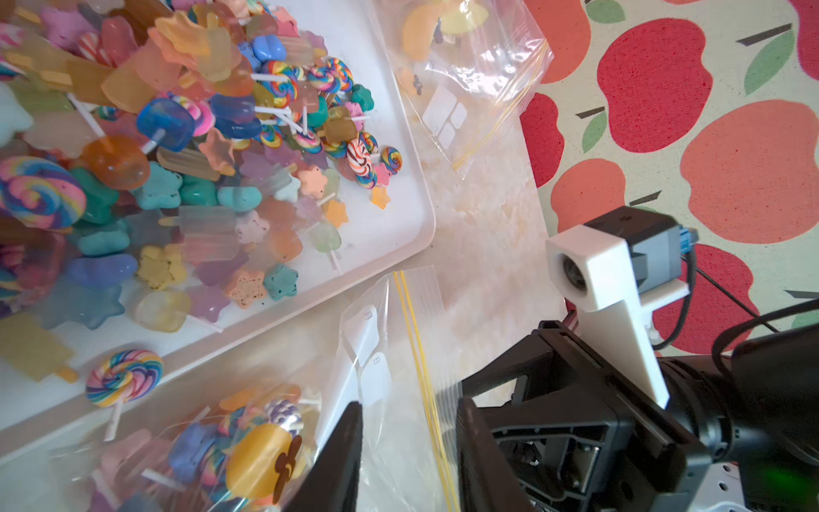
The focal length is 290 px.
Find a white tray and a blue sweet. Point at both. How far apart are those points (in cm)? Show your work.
White tray: pixel (382, 237), depth ≈ 27.3 cm
Blue sweet: pixel (158, 194), depth ≈ 14.2 cm
Offset across the image ≈ 10.2 cm
Depth offset = 27.3 − 14.2 = 13.1 cm
Distance = √(offset across the image² + depth offset²) = √(10.2² + 13.1²) = 16.6 cm
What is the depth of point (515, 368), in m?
0.170
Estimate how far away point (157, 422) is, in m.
0.154
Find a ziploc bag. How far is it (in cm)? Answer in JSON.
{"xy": [442, 30], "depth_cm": 30.9}
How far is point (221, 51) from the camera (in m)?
0.148
